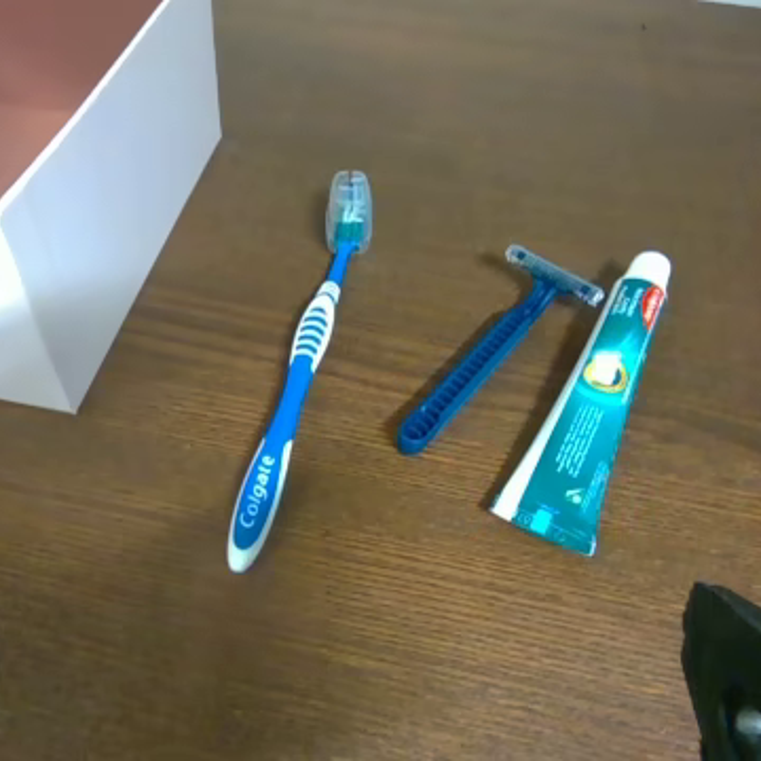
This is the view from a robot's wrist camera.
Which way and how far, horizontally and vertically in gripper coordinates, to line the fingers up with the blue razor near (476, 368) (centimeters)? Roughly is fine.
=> The alignment correction needed for the blue razor near (476, 368) in the gripper's frame is 6 centimeters to the right and 4 centimeters down.
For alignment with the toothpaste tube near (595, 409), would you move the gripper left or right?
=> Going by the photo, right.
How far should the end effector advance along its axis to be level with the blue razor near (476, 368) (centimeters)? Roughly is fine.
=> Close to 17 centimeters.
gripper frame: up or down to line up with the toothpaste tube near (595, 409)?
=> Shift down.
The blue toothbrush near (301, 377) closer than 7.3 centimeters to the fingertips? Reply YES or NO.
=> NO
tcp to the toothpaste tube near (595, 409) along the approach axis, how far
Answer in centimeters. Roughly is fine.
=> 15 centimeters or so.
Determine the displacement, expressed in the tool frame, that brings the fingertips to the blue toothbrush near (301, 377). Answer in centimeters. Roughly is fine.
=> Move 1 centimeter to the left, 4 centimeters down and 16 centimeters forward.
